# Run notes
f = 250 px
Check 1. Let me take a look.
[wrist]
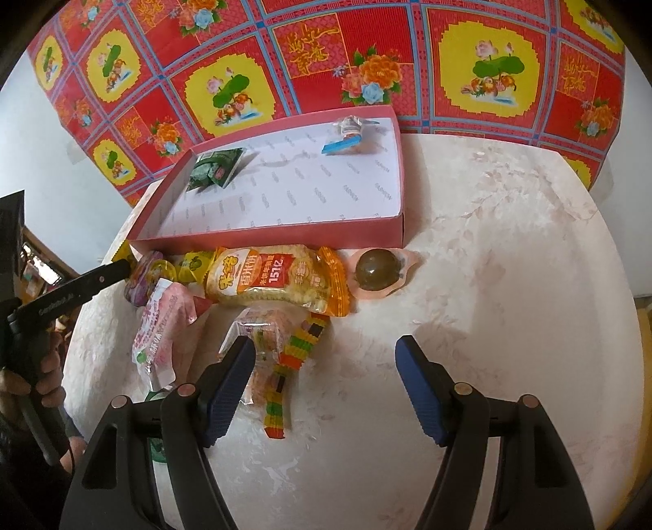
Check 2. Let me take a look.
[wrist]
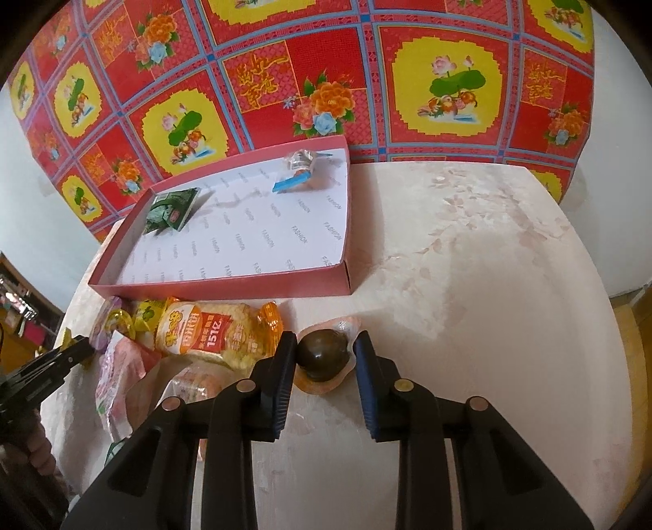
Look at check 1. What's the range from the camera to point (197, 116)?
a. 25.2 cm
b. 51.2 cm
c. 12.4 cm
a
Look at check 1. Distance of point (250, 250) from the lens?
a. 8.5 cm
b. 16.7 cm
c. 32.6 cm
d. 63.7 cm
b
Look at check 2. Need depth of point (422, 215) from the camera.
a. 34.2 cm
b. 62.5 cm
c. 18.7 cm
c
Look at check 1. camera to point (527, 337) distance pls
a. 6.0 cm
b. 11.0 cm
b
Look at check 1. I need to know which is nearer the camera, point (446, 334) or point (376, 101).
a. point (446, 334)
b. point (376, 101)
a
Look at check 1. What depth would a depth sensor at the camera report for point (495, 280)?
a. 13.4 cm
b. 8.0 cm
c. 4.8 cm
a
